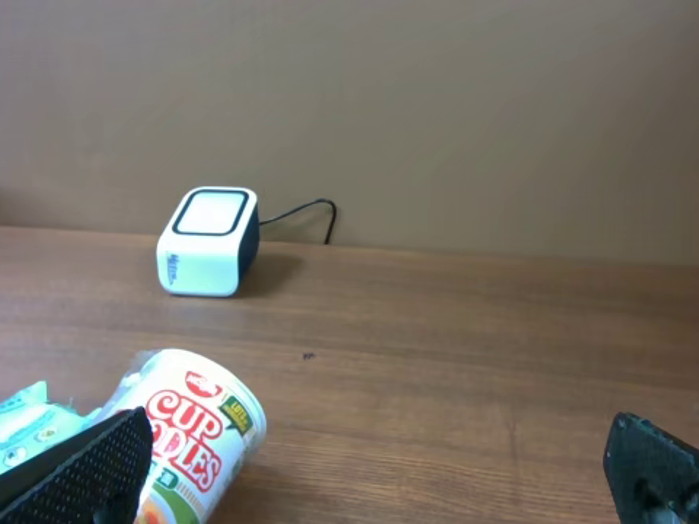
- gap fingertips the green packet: 309 millimeters
